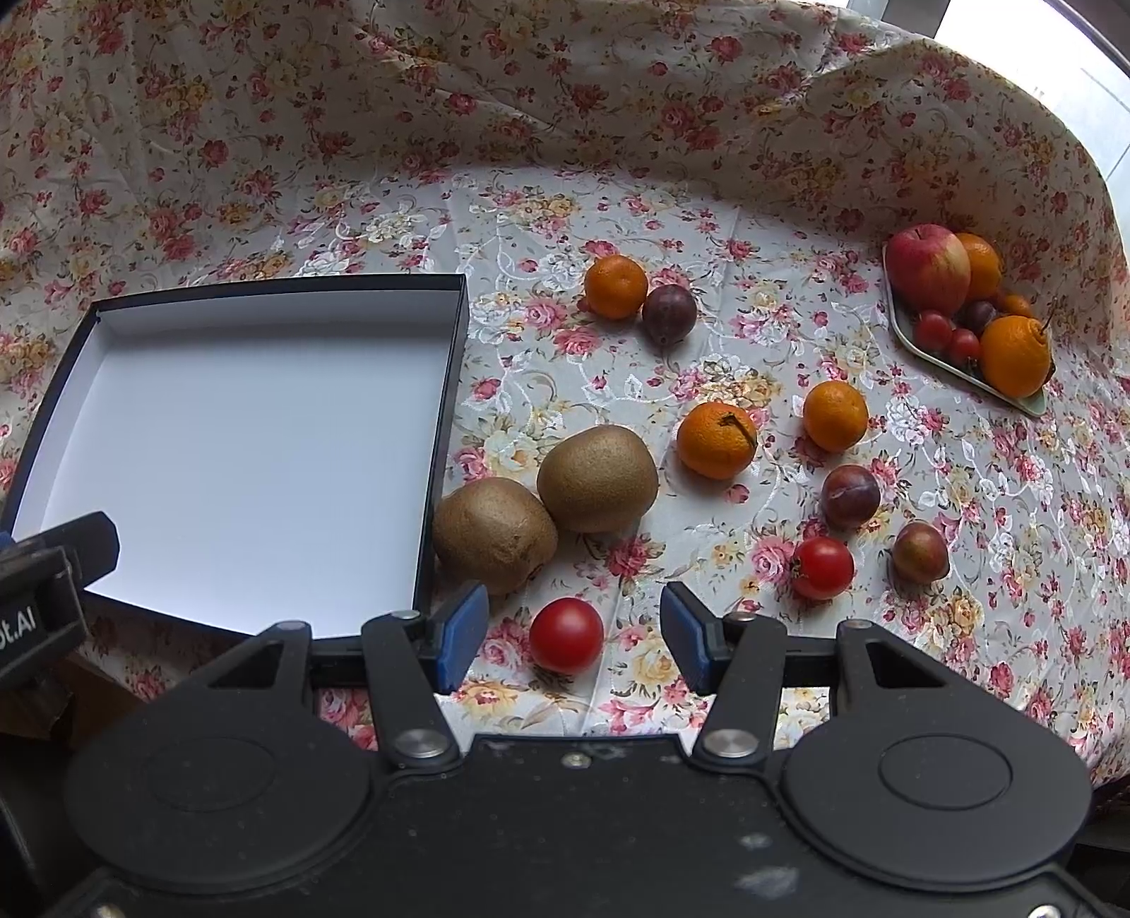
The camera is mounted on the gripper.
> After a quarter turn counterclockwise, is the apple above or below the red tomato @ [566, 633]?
above
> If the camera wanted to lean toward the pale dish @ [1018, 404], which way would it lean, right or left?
right
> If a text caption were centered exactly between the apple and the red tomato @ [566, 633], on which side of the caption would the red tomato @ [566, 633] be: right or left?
left
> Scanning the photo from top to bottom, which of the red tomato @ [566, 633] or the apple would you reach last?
the red tomato
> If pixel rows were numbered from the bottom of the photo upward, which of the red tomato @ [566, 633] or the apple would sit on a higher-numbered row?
the apple
